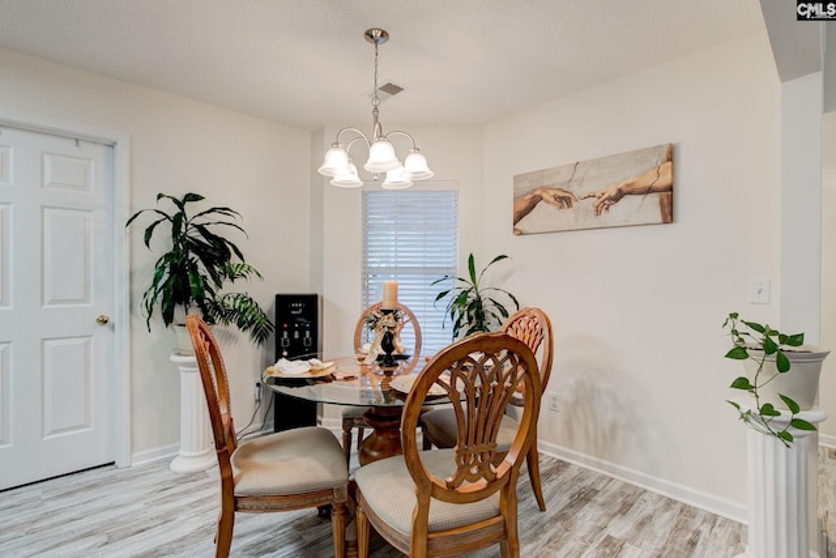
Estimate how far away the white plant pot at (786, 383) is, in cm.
154.3
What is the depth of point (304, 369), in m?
2.037
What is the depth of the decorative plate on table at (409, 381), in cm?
182.5
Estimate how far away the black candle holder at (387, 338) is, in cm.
227.9
